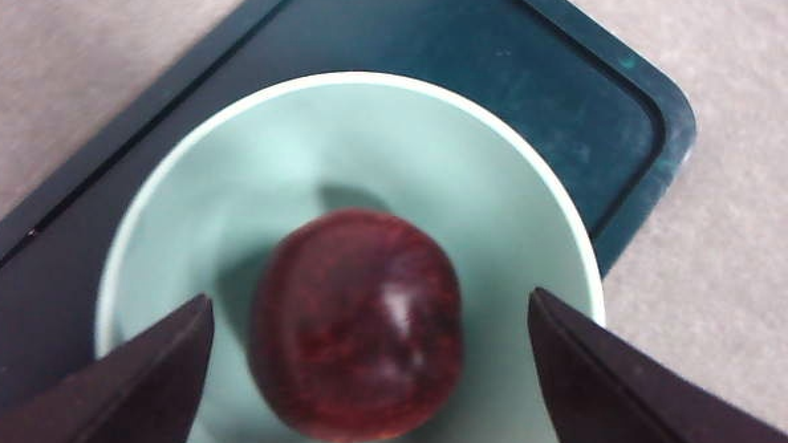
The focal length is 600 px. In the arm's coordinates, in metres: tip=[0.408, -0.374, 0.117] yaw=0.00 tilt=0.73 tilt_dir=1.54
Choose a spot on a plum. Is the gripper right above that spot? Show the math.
Plum: at (357, 325)
Spot straight below the gripper: (374, 325)
Gap right in the image ≈ -0.004 m
Gap up in the image ≈ 0.000 m
Image right, in the arm's axes = (cos(yaw), sin(yaw)) = (cos(0.00), sin(0.00)) = (1.000, 0.000)
Image up, in the arm's axes = (-sin(yaw), cos(yaw)) = (0.000, 1.000)
Move = gap right * image right + gap up * image up = -0.004 * (1.000, 0.000) + 0.000 * (0.000, 1.000) = (-0.004, 0.000) m
Target = tip + move = (0.408, -0.374) + (-0.004, 0.000) = (0.404, -0.374) m
Distance to move = sqrt((-0.004)^2 + 0.000^2) = 0.004 m
Lined up (within 0.02 m)? 0.004 < 0.02, so yes
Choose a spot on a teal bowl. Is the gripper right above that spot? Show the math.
Teal bowl: at (224, 178)
Spot straight below the gripper: (374, 325)
Gap right in the image ≈ -0.043 m
Gap up in the image ≈ 0.043 m
Image right, in the arm's axes = (cos(yaw), sin(yaw)) = (cos(0.00), sin(0.00)) = (1.000, 0.000)
Image up, in the arm's axes = (-sin(yaw), cos(yaw)) = (0.000, 1.000)
Move = gap right * image right + gap up * image up = -0.043 * (1.000, 0.000) + 0.043 * (0.000, 1.000) = (-0.043, 0.043) m
Target = tip + move = (0.408, -0.374) + (-0.043, 0.043) = (0.365, -0.331) m
Distance to move = sqrt((-0.043)^2 + 0.043^2) = 0.061 m
Lined up (within 0.02 m)? 0.061 >= 0.02, so no
